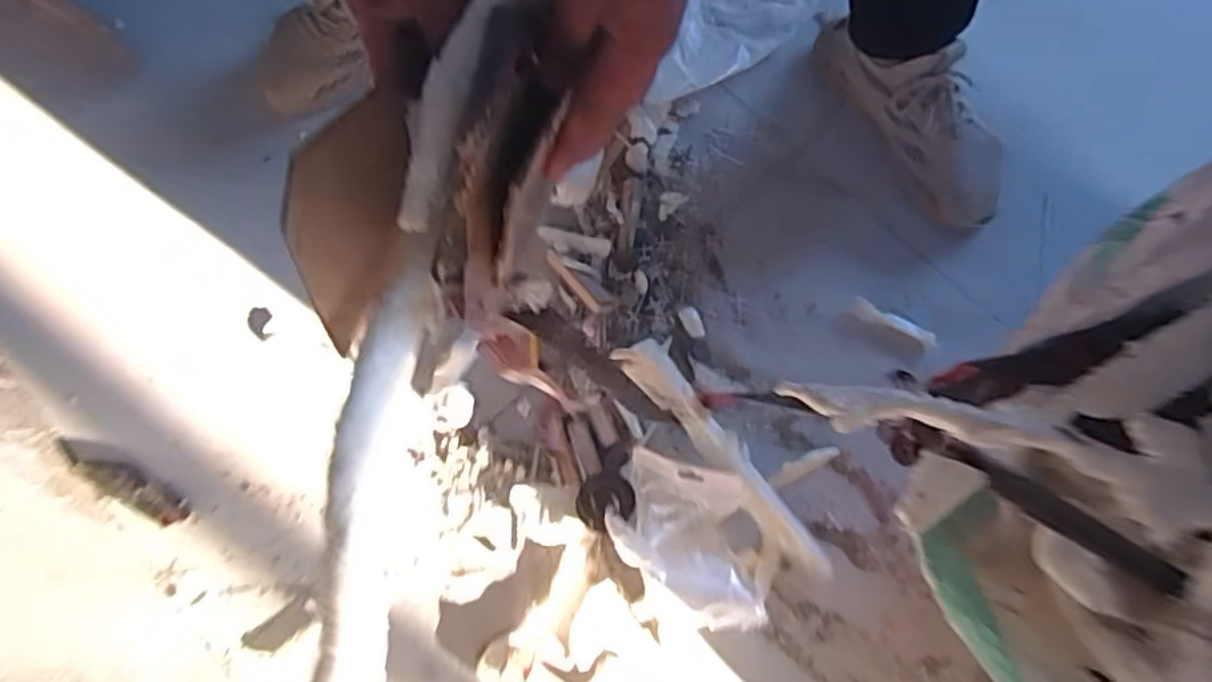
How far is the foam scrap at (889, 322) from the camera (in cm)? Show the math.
Edge pixels: (853, 304), (935, 345)
Actual size ≈ 9.9 cm
Apparent size = √((935 - 853)² + (345 - 304)²) = 92 px
Focal length ≈ 750 px
Depth = focal length × actual size / apparent size = 750 × 9.9 / 92 = 80.7 cm
